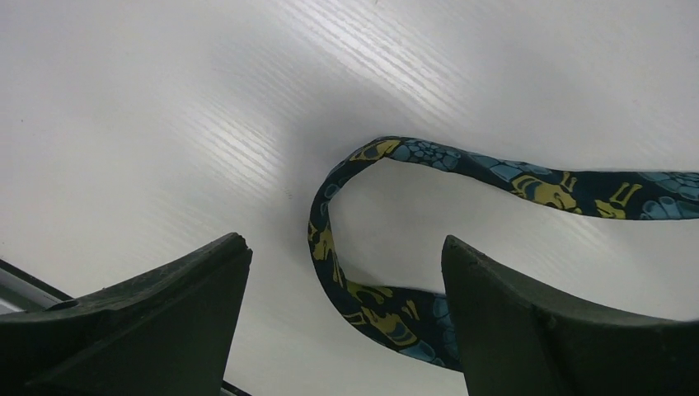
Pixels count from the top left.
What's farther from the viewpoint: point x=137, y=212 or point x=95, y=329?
Point x=137, y=212 is more distant.
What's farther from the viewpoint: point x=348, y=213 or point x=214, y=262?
Point x=348, y=213 is more distant.
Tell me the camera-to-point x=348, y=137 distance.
Maybe 18.8 cm.
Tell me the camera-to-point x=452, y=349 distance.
Its depth is about 19.6 cm.
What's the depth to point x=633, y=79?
17.9 cm, roughly.
